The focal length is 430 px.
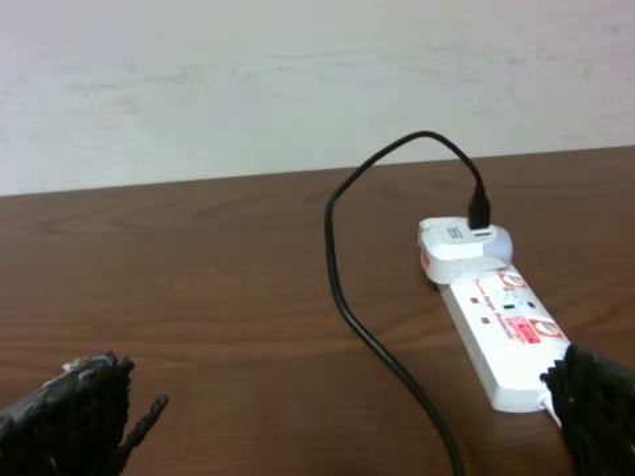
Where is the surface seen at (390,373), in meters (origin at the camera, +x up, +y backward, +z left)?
(-0.097, -0.305, -0.053)

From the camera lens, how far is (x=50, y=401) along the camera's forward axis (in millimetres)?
76

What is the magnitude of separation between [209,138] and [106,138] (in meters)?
0.138

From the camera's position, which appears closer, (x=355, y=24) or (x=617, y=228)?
(x=617, y=228)

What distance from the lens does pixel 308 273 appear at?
16.30 inches

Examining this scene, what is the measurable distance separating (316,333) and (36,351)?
0.229 metres

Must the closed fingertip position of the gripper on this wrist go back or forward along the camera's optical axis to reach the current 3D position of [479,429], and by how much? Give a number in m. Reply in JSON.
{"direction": "forward", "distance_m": 0.168}

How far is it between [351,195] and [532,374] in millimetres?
331

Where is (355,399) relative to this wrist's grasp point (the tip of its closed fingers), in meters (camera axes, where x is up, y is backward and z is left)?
(-0.074, -0.193, -0.023)

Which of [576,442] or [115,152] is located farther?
[115,152]

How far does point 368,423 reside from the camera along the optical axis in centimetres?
27.3

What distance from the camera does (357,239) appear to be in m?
0.458

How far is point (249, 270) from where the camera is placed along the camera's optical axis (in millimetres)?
426

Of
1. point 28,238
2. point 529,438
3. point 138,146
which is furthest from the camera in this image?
point 138,146

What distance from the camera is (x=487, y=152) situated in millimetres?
622

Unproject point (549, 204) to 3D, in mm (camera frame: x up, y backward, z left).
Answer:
(40, -492, -273)

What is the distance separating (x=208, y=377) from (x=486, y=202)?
254 millimetres

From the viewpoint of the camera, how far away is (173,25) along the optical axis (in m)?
0.521

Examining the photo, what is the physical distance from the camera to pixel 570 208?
0.483 metres

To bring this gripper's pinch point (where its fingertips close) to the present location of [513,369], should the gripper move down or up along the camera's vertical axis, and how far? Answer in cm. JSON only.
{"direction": "down", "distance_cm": 4.9}

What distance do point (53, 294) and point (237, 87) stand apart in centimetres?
32.5

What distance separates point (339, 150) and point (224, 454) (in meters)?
0.443

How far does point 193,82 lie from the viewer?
556mm

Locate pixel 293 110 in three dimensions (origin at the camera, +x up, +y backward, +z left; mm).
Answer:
(173, -580, 32)

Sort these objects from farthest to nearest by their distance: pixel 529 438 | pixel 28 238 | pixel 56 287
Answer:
pixel 28 238
pixel 56 287
pixel 529 438

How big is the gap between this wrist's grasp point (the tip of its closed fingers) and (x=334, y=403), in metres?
0.207

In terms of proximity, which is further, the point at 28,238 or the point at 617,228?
the point at 28,238
